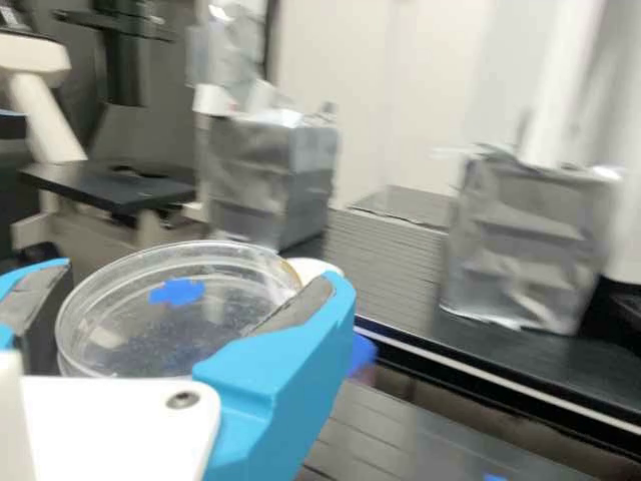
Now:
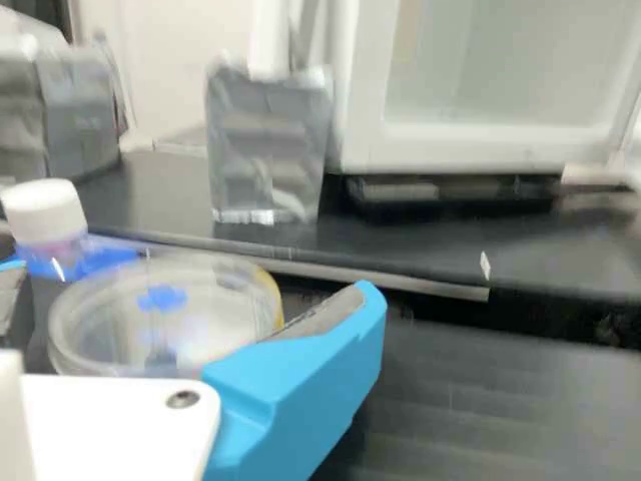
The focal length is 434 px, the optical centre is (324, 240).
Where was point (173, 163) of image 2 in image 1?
[376, 233]
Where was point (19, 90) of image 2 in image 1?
[272, 158]
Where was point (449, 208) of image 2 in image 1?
out of view
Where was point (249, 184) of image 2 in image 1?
[493, 282]
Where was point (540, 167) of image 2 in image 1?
out of view
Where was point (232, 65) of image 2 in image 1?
[506, 156]
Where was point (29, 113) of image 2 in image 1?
[277, 180]
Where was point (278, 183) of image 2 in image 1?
[531, 286]
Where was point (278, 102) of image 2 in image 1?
[552, 200]
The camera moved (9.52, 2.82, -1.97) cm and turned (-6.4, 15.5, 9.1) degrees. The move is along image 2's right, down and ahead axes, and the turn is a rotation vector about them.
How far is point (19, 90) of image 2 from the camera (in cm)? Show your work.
In image 1: (272, 158)
Lens distortion: small
Corrected for the turn = (272, 158) rotated by (6.4, -15.5, -9.1) degrees = (124, 118)
Disparity in x = 124 - 19 = 105 px
Pixels from centre = 124 - 324 = -200 px
Depth = (focal length * move right - pixels from centre * move ahead) / disparity = (434 * 9.52 - (-200) * (-1.97)) / 105 = (4131.68 - 394) / 105 = 3737.68 / 105 = 35.6 cm
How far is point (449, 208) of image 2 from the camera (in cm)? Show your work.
In image 1: out of view, so can't triangulate
Estimated depth ≈ 40.2 cm
